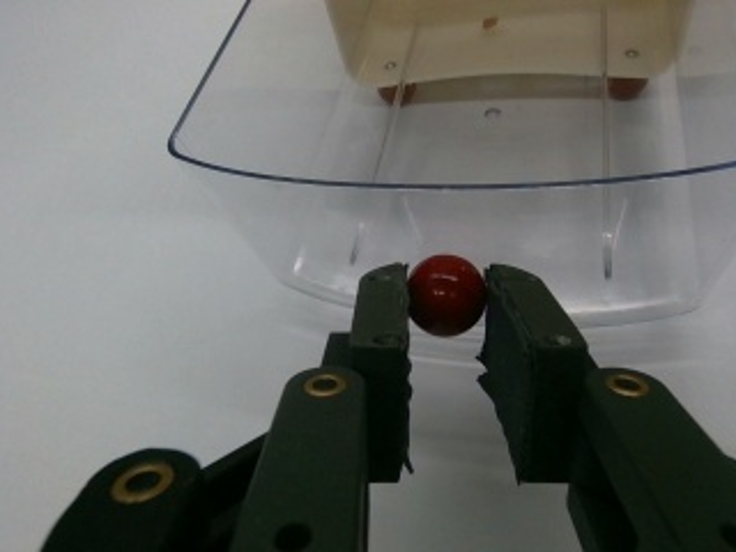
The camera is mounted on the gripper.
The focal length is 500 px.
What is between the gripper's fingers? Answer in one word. Knob
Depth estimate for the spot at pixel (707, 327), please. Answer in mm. 128 mm
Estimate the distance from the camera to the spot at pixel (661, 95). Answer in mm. 186 mm
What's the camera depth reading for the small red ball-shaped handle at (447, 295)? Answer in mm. 94 mm
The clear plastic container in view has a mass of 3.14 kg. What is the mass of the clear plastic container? The clear plastic container has a mass of 3.14 kg.
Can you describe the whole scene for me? Two dark gripper fingers with brass-coloured rings reach in from the bottom of the view, closing around a glossy rounded piece at the front of a see-through plastic container. A cream-coloured object sits inside the container. The surface around it is plain and pale.
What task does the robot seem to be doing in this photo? Opening or closing a drawer
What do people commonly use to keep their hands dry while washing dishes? Rubber gloves
